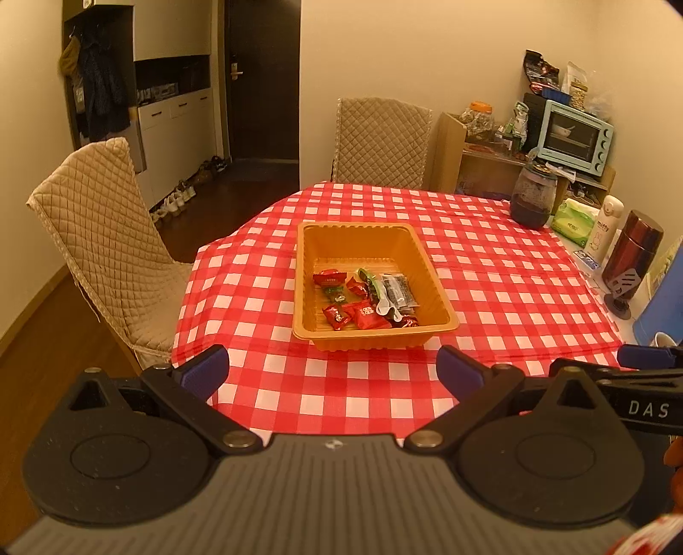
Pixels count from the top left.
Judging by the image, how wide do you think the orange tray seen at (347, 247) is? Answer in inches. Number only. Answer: 8.4
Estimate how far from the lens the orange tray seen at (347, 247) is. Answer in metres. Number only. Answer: 0.591
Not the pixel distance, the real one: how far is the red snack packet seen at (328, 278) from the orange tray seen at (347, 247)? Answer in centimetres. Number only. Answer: 11.6
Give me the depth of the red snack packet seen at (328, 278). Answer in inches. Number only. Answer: 19.4
